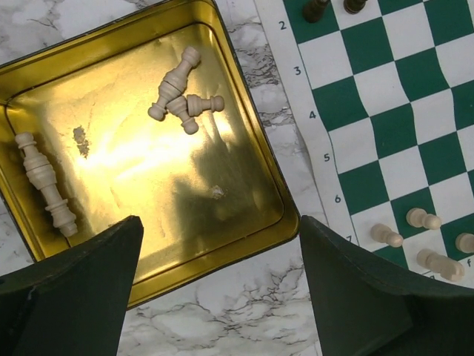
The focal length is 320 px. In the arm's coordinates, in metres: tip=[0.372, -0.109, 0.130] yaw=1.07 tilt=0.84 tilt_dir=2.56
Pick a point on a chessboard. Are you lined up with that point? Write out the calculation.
Chessboard: at (414, 74)
Where the gripper would land if lowered vertically: (213, 200)
Error right in the image: about 0.167 m
Error up in the image: about 0.104 m
Image right, in the arm's axes = (cos(yaw), sin(yaw)) = (cos(1.07), sin(1.07)) = (0.480, 0.877)
Image up, in the arm's axes = (-sin(yaw), cos(yaw)) = (-0.877, 0.480)
Move = error right * image right + error up * image up = 0.167 * (0.480, 0.877) + 0.104 * (-0.877, 0.480) = (-0.011, 0.196) m
Target = tip + move = (0.372, -0.109) + (-0.011, 0.196) = (0.361, 0.087) m
Length of the move = sqrt((-0.011)^2 + 0.196^2) = 0.196 m
Lined up (within 0.02 m)? 0.196 >= 0.02, so no
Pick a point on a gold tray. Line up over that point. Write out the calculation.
Gold tray: at (198, 182)
Where the gripper would land if lowered vertically: (213, 200)
Error right in the image: about -0.011 m
Error up in the image: about 0.016 m
Image right, in the arm's axes = (cos(yaw), sin(yaw)) = (cos(1.07), sin(1.07)) = (0.480, 0.877)
Image up, in the arm's axes = (-sin(yaw), cos(yaw)) = (-0.877, 0.480)
Move = error right * image right + error up * image up = -0.011 * (0.480, 0.877) + 0.016 * (-0.877, 0.480) = (-0.019, -0.002) m
Target = tip + move = (0.372, -0.109) + (-0.019, -0.002) = (0.353, -0.111) m
Length of the move = sqrt((-0.019)^2 + (-0.002)^2) = 0.019 m
Already lined up (within 0.02 m)? 0.019 < 0.02, so yes
